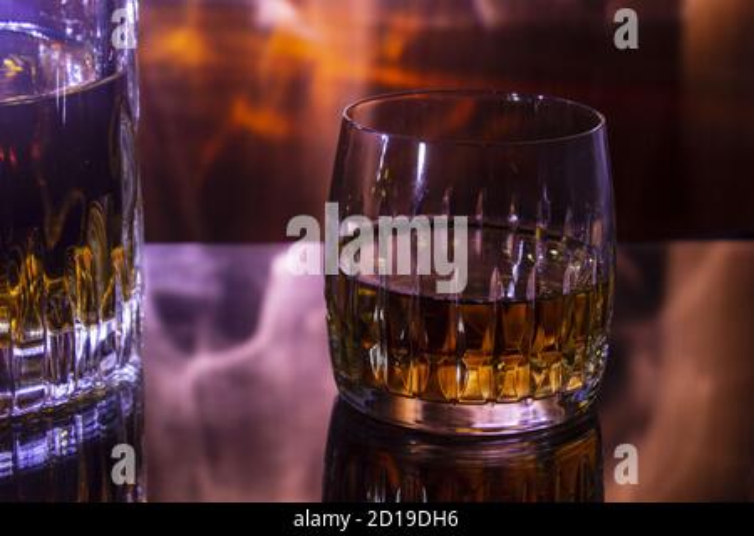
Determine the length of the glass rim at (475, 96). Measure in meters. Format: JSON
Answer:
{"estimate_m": 0.077}
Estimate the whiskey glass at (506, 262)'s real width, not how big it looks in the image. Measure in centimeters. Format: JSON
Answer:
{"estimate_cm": 8.2}
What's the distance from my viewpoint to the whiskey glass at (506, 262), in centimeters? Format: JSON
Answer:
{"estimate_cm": 69.3}
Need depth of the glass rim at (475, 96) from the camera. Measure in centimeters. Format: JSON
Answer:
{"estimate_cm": 71.3}
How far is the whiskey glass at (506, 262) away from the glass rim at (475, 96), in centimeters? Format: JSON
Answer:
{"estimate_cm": 5.5}
